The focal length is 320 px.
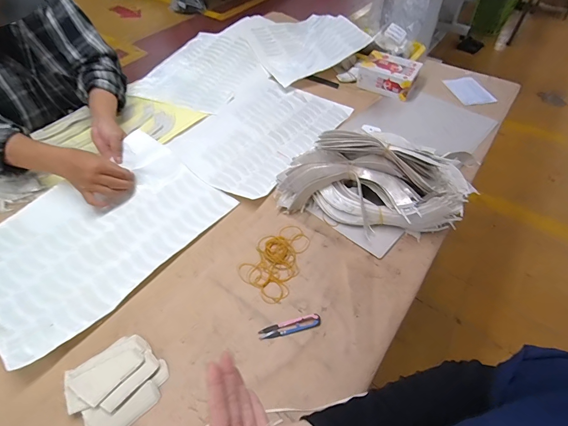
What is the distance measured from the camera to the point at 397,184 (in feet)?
1.990

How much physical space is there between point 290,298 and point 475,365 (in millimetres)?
280

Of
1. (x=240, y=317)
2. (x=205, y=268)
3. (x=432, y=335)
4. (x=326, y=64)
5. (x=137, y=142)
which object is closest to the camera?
(x=240, y=317)

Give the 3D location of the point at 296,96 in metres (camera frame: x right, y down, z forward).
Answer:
(0.038, -0.337, 0.922)

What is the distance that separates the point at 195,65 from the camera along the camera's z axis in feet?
3.384

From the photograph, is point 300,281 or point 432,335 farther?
point 432,335

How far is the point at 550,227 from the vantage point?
1409 millimetres

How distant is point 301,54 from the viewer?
3.335ft

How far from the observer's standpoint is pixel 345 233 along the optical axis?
62.9cm

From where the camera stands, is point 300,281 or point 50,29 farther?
point 50,29

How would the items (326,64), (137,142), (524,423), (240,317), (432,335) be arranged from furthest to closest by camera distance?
(432,335)
(326,64)
(137,142)
(240,317)
(524,423)

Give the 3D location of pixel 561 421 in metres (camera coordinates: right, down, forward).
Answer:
(0.184, 0.138, 0.205)

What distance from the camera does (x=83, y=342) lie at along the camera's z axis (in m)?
0.505

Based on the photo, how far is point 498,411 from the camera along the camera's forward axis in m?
0.250

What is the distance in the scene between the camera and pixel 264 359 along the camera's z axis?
0.483 metres

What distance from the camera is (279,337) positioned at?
502mm

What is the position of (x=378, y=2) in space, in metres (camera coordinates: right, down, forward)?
(0.313, -0.691, 1.037)

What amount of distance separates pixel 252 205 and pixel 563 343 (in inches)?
54.69

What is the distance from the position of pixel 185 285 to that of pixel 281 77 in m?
0.700

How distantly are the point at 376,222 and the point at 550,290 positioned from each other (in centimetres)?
123.4

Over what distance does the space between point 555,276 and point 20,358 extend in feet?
5.872

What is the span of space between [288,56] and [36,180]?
0.775 m
